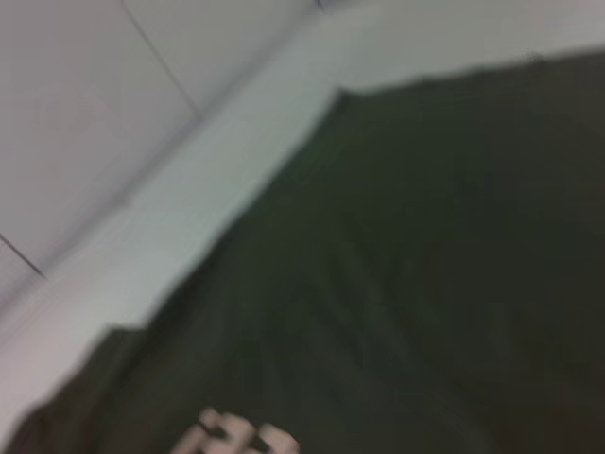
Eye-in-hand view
Which sits closer to the camera, the spot at (220, 85) or the spot at (213, 232), in this frame? Answer in JSON. -> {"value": "spot at (213, 232)"}
How do the spot at (466, 263) and the spot at (410, 96) compare, which is closer to the camera? Answer in JSON. -> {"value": "spot at (466, 263)"}
Depth order question: does the spot at (118, 304) come after the spot at (253, 366) going away from the camera? Answer in JSON. -> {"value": true}
Please tell me the depth of the spot at (109, 325) as seen from the camera. (in cm) No need to be exact. Answer in JSON. -> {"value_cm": 64}
Checking: how far is the spot at (410, 96) from the spot at (220, 85) in cm? No need to be exact. Answer in JSON. -> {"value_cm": 51}
How far is the spot at (118, 304) located from the spot at (109, 325) in cm? No need to be exact. Answer in JSON. -> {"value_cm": 3}
